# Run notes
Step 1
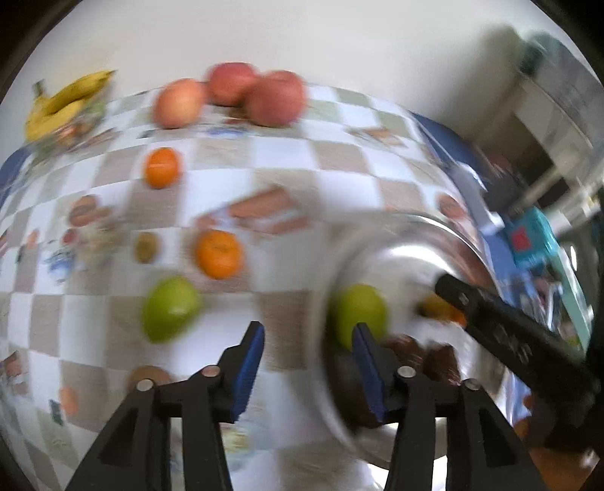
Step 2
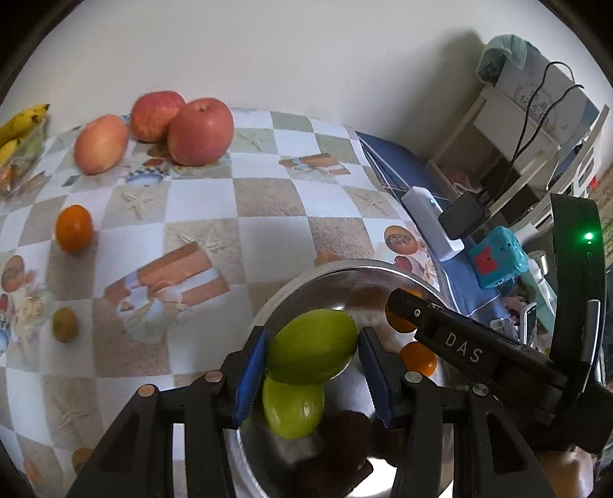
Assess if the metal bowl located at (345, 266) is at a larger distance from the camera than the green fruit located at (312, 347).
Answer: Yes
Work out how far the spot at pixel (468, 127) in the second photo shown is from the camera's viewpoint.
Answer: From the lens, the spot at pixel (468, 127) in the second photo shown is about 15.5 in away.
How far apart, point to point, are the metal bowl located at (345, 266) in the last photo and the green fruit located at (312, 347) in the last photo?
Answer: The green fruit located at (312, 347) in the last photo lies at a distance from the metal bowl located at (345, 266) in the last photo of about 3.5 in.
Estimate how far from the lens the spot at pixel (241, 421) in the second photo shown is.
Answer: The camera depth at the spot at pixel (241, 421) in the second photo shown is 2.7 in.
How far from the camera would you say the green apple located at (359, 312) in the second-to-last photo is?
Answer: Along the camera's viewing axis, the green apple located at (359, 312) in the second-to-last photo is 6.0 in out.
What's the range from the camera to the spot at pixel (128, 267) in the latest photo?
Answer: The distance from the camera to the spot at pixel (128, 267) in the latest photo comes out to 5.8 in.
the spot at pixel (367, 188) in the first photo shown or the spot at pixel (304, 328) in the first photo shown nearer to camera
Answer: Comparing how far the spot at pixel (367, 188) in the first photo shown and the spot at pixel (304, 328) in the first photo shown are from the camera, the nearer is the spot at pixel (304, 328) in the first photo shown.
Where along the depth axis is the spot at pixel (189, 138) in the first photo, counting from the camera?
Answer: The depth of the spot at pixel (189, 138) in the first photo is 8.7 in.
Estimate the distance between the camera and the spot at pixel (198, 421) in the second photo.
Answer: The z-distance from the camera to the spot at pixel (198, 421) in the second photo is 2.1 in.
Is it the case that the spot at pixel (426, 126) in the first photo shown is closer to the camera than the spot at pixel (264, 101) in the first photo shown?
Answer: No
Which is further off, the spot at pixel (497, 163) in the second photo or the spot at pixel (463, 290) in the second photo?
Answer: Measured from the camera, the farther of the spot at pixel (497, 163) in the second photo and the spot at pixel (463, 290) in the second photo is the spot at pixel (497, 163) in the second photo.
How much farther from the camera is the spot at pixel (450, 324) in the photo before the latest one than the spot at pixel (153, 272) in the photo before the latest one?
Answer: The spot at pixel (450, 324) in the photo before the latest one is more remote from the camera than the spot at pixel (153, 272) in the photo before the latest one by 1.7 in.
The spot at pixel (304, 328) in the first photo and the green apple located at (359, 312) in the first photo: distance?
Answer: The green apple located at (359, 312) in the first photo lies at a distance from the spot at pixel (304, 328) in the first photo of about 1.8 in.
